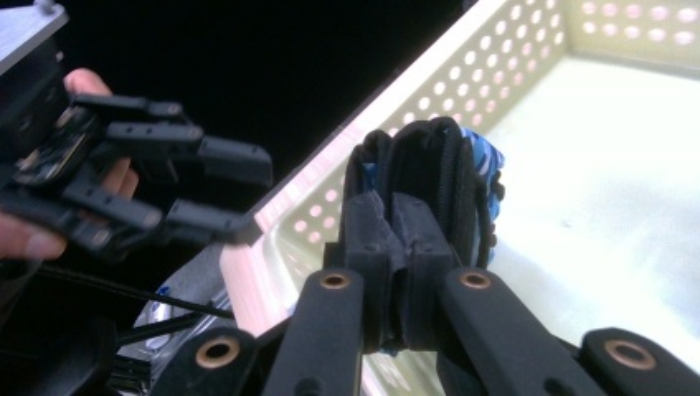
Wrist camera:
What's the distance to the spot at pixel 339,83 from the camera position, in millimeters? 727 millimeters
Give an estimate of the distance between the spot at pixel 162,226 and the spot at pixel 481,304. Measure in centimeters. 15.6 centimeters
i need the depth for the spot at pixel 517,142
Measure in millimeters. 260 millimeters
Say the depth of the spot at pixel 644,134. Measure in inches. 8.5 inches
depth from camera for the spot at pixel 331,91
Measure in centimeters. 73.0 centimeters
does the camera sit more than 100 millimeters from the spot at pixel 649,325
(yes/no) Yes
